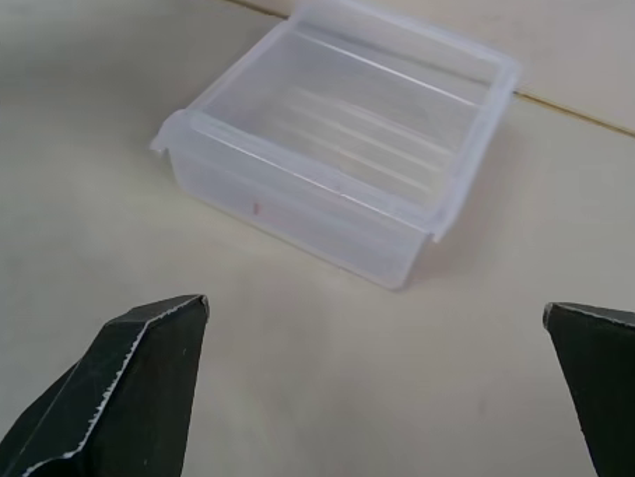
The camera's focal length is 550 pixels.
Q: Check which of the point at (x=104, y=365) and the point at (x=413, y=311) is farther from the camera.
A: the point at (x=413, y=311)
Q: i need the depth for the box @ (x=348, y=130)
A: about 24.4 cm
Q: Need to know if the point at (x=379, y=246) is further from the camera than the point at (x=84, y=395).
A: yes
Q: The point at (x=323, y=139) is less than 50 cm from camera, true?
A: yes
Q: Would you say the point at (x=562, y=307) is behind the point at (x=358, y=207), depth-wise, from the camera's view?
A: no
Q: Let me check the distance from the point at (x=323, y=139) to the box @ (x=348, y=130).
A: about 1.3 cm
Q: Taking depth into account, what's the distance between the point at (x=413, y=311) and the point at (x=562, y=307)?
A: about 9.6 cm
